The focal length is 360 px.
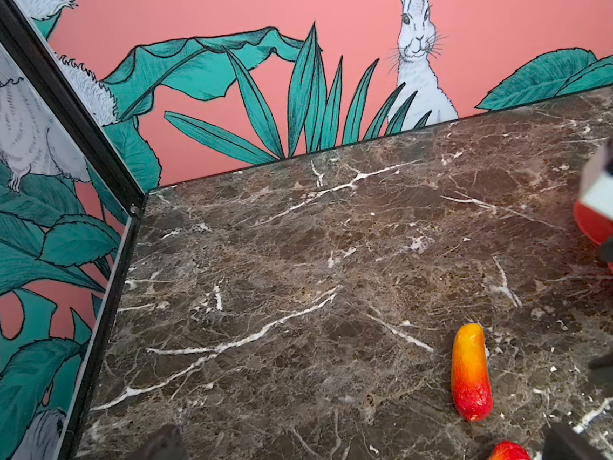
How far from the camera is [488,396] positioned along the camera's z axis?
301 millimetres

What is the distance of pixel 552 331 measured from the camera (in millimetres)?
346

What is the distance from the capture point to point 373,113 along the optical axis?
65.0cm

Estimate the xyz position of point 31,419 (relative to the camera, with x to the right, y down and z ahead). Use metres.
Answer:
(-0.282, 0.186, 0.429)

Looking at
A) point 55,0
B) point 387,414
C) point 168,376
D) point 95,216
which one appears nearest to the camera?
point 387,414

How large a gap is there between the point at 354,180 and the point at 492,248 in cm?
23.6

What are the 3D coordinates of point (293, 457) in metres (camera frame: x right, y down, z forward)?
(-0.010, 0.195, 0.337)

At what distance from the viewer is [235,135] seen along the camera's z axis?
0.654m

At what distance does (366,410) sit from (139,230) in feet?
1.416

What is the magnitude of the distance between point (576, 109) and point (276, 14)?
522 mm

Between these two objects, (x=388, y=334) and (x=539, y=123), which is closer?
(x=388, y=334)

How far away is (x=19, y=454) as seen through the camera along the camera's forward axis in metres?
0.407

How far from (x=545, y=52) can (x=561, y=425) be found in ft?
2.374

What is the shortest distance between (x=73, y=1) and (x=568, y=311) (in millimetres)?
697

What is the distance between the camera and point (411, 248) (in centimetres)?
46.2

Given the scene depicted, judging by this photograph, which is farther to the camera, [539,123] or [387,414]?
[539,123]

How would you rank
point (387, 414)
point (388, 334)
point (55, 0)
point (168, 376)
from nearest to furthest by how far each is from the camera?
point (387, 414) → point (388, 334) → point (168, 376) → point (55, 0)

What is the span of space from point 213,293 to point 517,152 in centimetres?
49.3

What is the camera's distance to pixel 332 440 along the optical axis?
0.337 metres

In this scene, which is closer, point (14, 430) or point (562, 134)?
point (14, 430)

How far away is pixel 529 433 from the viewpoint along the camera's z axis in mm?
295

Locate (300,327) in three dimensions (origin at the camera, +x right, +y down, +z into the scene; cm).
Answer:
(-0.4, 10.5, 42.5)

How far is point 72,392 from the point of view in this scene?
49.1 cm
